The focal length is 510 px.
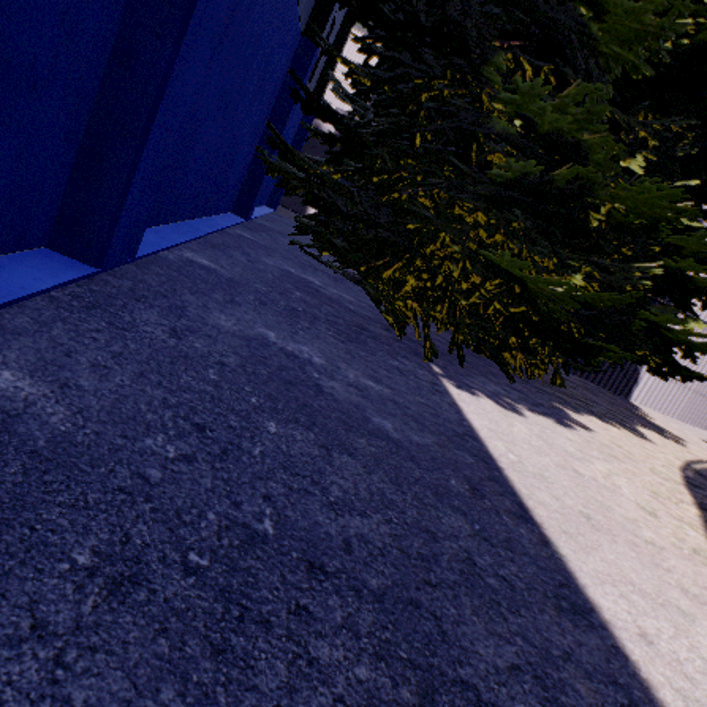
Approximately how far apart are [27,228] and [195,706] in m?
3.87

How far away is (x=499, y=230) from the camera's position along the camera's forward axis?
728 cm

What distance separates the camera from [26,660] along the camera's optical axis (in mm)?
1442

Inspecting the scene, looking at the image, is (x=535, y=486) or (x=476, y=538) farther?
(x=535, y=486)

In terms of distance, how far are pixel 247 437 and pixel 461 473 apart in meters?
1.84

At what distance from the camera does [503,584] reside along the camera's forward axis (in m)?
2.92

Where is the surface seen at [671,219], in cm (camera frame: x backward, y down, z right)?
(-686, -185, 429)

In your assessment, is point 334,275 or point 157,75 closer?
point 157,75

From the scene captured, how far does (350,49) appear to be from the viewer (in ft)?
92.7

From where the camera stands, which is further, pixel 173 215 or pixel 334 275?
pixel 334 275

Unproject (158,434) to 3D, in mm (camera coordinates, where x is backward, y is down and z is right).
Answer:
(-2701, 418, -1038)

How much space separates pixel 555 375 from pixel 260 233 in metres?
7.88

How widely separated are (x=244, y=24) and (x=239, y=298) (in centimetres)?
455

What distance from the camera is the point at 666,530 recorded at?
513cm

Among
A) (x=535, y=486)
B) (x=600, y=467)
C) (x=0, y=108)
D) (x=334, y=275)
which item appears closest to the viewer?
(x=0, y=108)

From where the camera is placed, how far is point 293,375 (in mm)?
4412

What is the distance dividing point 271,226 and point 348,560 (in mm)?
14457

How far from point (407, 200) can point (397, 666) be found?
232 inches

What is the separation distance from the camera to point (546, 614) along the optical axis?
2842 millimetres

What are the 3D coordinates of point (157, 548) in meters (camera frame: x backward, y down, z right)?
(-2.01, 0.75, -0.77)

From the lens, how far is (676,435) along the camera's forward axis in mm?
11998

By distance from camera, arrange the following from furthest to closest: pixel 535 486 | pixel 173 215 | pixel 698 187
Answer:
1. pixel 698 187
2. pixel 173 215
3. pixel 535 486

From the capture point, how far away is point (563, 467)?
5548mm
